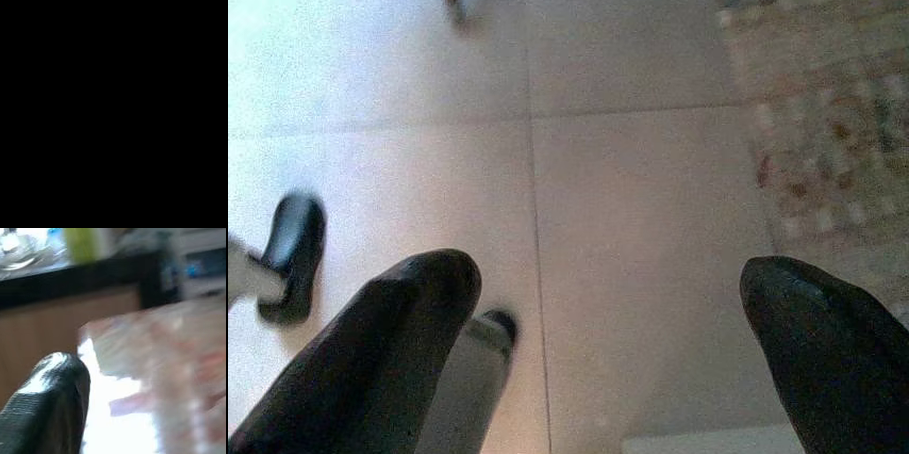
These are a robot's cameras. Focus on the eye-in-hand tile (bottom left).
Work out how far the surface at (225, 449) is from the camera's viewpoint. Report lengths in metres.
0.306 m
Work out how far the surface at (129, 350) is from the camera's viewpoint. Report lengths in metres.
0.594 m
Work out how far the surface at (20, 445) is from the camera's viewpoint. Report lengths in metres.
0.064 m
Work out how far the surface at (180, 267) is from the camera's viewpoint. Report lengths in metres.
1.092 m
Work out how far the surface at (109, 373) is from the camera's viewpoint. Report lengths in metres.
0.515 m
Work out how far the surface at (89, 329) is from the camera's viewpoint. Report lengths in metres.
0.752 m
